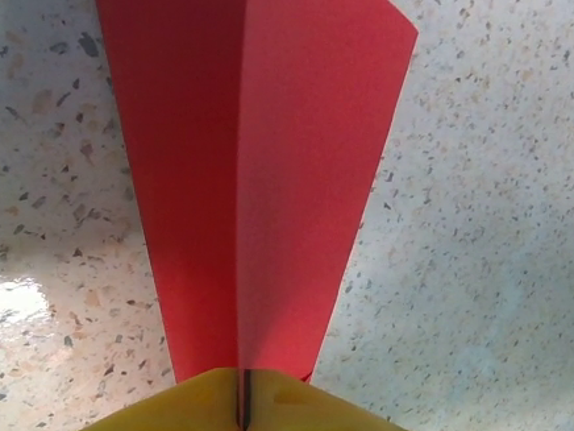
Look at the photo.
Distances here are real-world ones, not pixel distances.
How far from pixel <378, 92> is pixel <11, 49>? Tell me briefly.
distance from pixel <11, 49> to pixel <378, 92> is roughly 3.8 inches
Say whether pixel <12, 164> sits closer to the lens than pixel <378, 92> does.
yes
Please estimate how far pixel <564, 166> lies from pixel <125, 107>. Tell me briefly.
The distance of pixel <564, 166> from pixel <125, 107> is about 8.3 inches.
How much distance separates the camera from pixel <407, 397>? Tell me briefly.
Along the camera's viewing axis, pixel <407, 397> is 9.0 inches out.
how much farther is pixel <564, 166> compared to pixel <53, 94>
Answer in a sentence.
The offset in depth of pixel <564, 166> relative to pixel <53, 94> is 5.7 inches.
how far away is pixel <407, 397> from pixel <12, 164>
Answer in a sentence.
Measured point to point, pixel <12, 164> and pixel <407, 397> are 7.5 inches apart.
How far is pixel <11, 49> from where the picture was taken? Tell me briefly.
The photo places pixel <11, 49> at a depth of 3.6 inches.
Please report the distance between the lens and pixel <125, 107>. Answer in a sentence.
The distance between the camera and pixel <125, 107> comes out to 4.2 inches.
